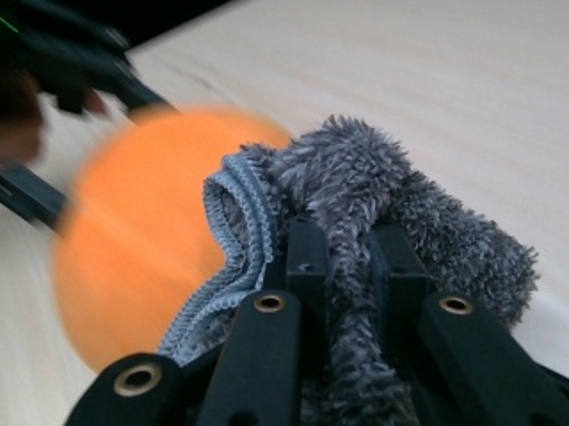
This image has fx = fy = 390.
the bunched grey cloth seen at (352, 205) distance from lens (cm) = 9.6
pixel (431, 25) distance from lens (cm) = 38.8
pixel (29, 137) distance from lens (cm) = 22.1
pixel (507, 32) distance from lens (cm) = 34.3
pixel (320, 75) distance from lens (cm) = 36.4
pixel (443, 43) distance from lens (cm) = 35.6
